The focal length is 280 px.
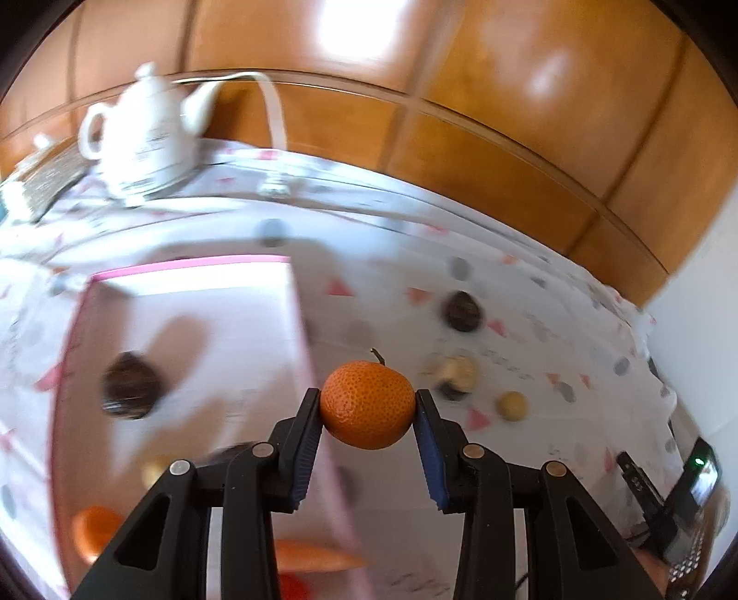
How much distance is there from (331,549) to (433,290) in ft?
0.857

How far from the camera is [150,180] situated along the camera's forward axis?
0.832 feet

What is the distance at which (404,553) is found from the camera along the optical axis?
5.40 inches

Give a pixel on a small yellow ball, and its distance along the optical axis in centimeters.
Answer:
(511, 405), 21.8 centimeters

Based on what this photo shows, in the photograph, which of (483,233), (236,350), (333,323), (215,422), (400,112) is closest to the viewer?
(215,422)

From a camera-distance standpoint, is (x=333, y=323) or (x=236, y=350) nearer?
(x=236, y=350)

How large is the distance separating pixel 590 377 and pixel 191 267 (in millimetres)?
490

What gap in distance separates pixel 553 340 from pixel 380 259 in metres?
0.257

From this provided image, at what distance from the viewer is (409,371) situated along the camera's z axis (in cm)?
23.0

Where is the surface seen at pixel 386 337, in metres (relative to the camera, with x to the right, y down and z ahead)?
(0.017, 0.013, 0.246)

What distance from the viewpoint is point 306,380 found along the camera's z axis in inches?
6.55

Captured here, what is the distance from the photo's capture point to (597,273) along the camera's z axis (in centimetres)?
46.2

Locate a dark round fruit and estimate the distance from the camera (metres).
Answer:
(131, 385), 0.126 metres

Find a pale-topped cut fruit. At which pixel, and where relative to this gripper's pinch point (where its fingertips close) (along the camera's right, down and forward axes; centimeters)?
(456, 376), offset (7.2, 0.9, 8.5)

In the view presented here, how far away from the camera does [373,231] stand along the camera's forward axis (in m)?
0.302

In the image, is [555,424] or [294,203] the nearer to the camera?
[555,424]

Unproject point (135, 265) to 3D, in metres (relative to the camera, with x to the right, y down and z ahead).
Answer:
(-0.233, -0.057, 0.211)

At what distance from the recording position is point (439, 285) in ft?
1.018

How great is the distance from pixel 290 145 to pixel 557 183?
0.437 meters

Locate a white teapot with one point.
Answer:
(142, 138)

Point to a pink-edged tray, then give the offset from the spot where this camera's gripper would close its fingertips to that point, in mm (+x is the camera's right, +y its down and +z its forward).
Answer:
(292, 300), offset (-53, -50, 69)

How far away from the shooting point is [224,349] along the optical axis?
189 mm
